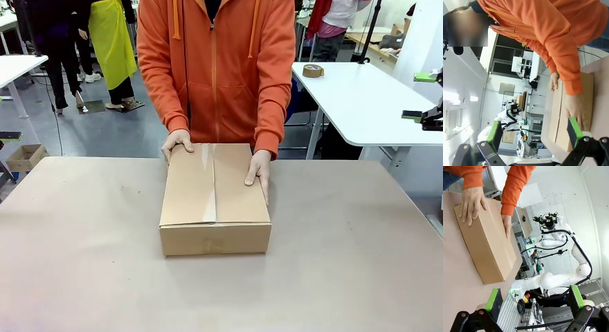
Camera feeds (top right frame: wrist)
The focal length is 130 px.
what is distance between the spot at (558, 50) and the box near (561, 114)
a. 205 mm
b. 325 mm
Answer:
b. 325 mm
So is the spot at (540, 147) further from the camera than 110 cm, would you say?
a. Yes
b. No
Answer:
a. Yes
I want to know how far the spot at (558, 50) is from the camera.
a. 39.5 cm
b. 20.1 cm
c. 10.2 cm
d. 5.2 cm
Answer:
a. 39.5 cm
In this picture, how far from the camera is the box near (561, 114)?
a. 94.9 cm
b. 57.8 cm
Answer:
b. 57.8 cm
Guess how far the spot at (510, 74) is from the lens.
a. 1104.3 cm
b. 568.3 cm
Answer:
b. 568.3 cm
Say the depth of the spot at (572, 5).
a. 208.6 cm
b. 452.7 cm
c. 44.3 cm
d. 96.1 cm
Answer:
c. 44.3 cm
